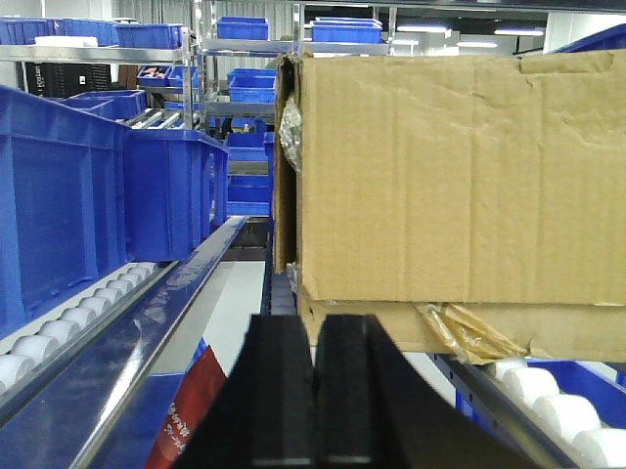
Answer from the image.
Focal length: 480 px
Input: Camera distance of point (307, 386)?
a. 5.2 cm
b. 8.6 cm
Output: b. 8.6 cm
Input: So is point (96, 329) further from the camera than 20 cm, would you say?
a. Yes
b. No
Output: a. Yes
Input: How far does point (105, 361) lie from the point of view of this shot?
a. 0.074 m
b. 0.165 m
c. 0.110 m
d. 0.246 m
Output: d. 0.246 m
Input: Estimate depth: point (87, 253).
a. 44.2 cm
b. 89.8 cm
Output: a. 44.2 cm
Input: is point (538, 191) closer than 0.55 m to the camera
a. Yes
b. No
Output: a. Yes
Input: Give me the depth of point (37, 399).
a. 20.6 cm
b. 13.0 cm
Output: a. 20.6 cm
